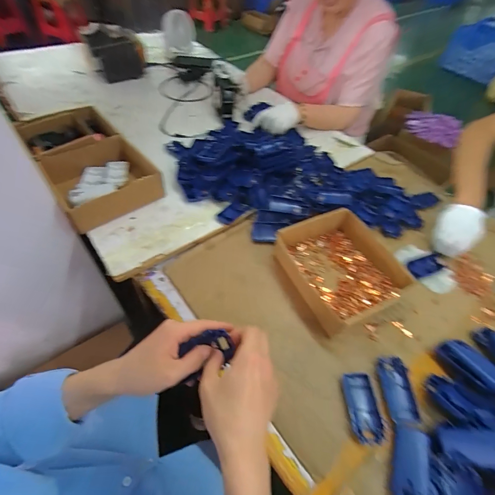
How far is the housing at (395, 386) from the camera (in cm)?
46.1
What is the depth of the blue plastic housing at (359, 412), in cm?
44.7
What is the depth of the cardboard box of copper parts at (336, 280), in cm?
57.1
